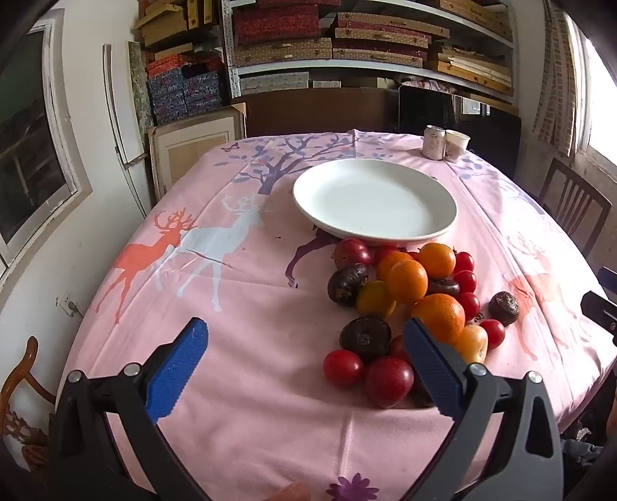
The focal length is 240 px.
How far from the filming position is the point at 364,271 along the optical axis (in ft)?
0.714

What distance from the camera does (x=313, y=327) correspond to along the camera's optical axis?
0.702 feet

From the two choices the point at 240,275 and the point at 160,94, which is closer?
the point at 240,275

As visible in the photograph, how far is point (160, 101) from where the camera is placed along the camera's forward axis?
1.101 metres

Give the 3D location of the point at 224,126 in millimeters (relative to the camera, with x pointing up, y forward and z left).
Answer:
(716, 1143, 453)

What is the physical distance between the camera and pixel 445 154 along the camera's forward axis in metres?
0.543

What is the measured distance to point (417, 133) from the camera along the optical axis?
1097mm

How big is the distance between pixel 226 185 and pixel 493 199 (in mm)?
562

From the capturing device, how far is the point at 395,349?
0.168 m

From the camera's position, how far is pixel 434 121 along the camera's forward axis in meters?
1.040

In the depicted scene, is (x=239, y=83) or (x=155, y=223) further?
(x=239, y=83)

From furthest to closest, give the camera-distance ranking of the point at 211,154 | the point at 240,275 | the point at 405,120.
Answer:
the point at 405,120 → the point at 211,154 → the point at 240,275

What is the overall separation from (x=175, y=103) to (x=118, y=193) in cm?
67.5

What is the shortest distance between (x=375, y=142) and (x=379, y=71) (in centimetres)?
87.8

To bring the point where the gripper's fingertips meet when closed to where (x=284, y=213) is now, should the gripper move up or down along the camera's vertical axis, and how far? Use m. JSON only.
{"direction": "up", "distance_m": 0.098}

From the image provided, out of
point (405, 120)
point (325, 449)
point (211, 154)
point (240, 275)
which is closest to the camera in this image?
point (325, 449)

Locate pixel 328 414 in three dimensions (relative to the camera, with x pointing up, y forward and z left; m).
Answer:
(-0.119, 0.146, -0.017)

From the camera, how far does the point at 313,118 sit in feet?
3.862

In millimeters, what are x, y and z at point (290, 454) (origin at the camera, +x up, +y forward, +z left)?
(-139, 120, 10)

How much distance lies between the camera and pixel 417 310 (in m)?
0.167

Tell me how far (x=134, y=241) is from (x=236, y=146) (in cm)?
48.7

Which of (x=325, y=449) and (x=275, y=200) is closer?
(x=325, y=449)

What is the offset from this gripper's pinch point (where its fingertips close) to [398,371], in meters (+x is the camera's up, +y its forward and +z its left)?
(-0.047, 0.012, -0.066)

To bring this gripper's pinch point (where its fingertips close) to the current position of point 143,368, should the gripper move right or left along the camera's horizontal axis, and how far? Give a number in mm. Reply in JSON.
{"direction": "left", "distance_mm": 57}

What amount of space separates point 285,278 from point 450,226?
0.218 meters

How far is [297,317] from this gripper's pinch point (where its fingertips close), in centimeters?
9.7

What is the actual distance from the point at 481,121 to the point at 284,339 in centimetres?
160.8
